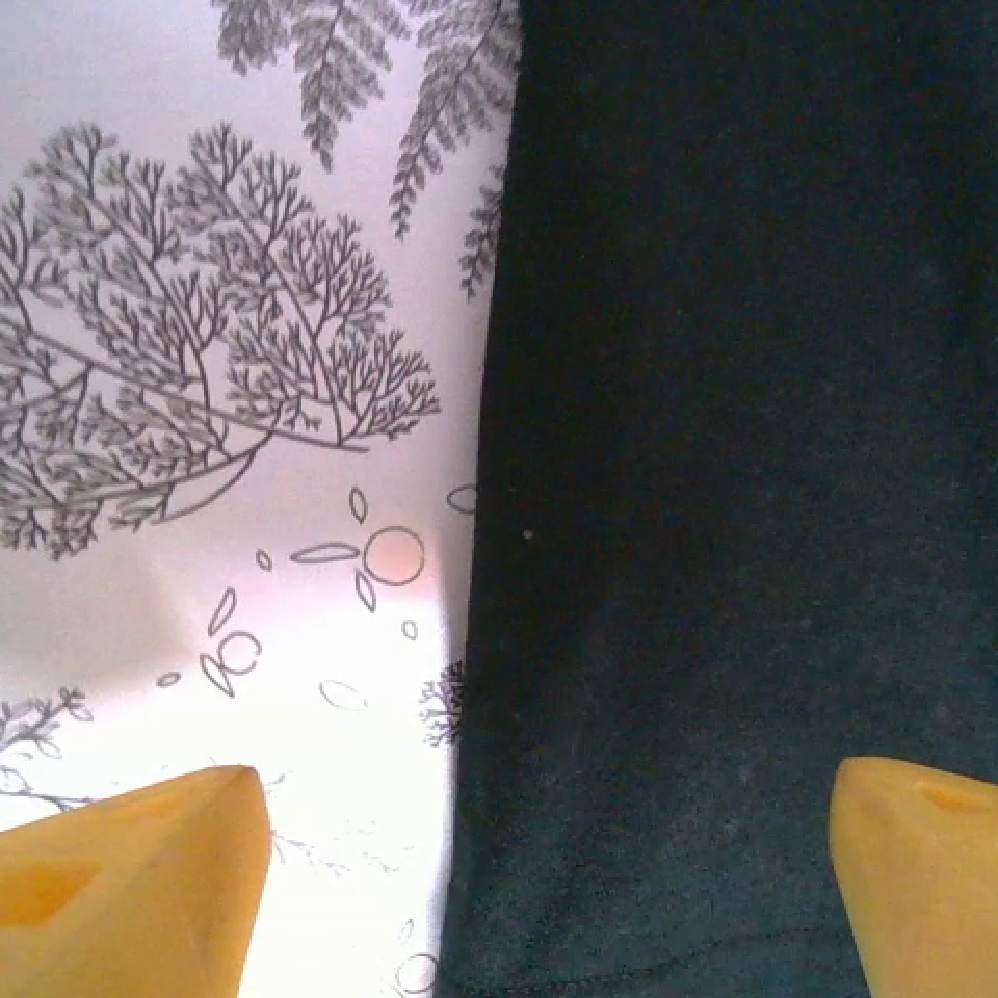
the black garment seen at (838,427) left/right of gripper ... right
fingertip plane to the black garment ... 61 millimetres
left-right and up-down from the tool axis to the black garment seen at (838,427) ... right 50 millimetres; up 23 millimetres
